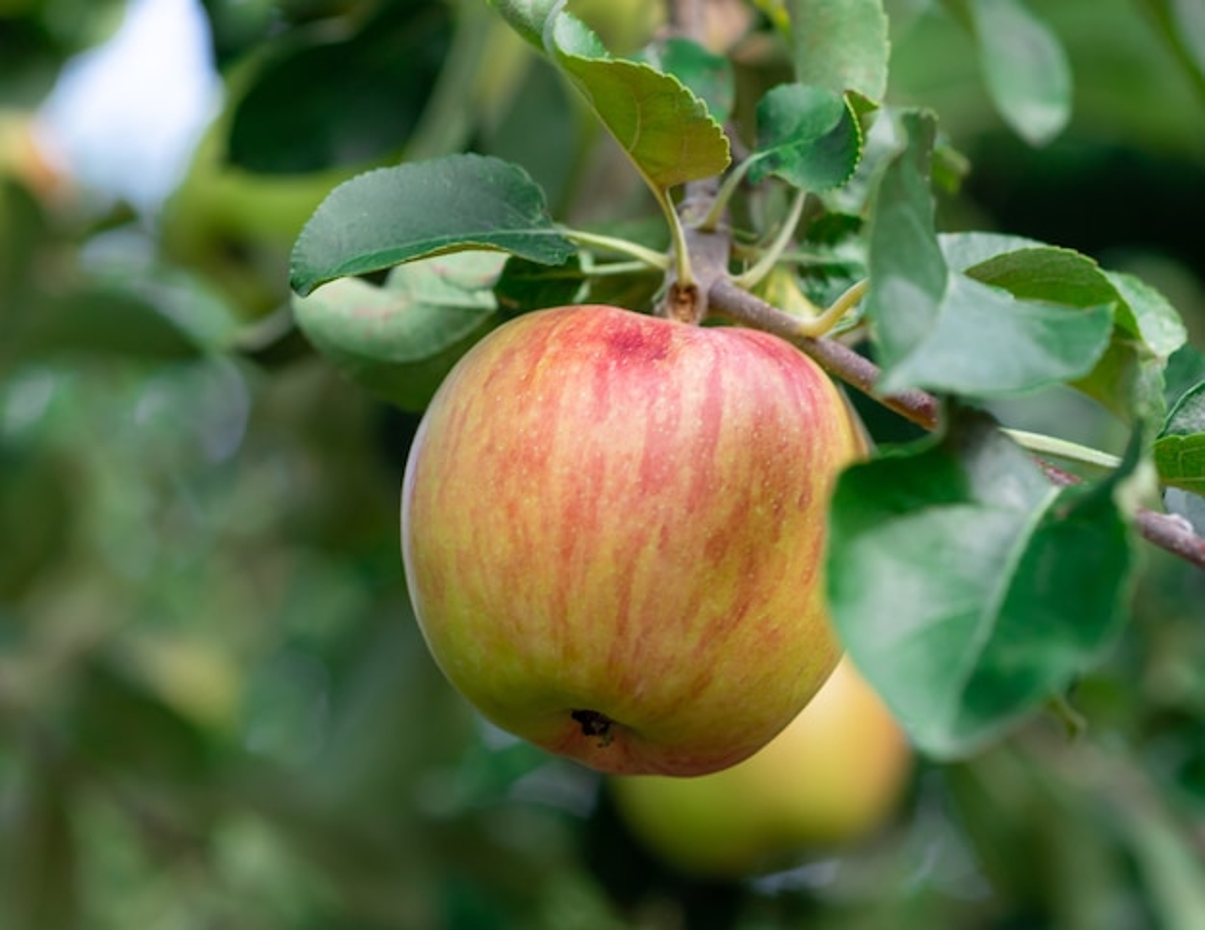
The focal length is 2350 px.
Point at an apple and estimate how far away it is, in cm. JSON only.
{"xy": [626, 534], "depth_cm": 38.4}
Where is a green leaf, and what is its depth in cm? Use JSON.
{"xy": [974, 580], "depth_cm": 35.0}
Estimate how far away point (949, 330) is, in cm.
34.9
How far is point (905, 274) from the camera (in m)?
0.356
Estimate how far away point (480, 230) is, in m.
0.414
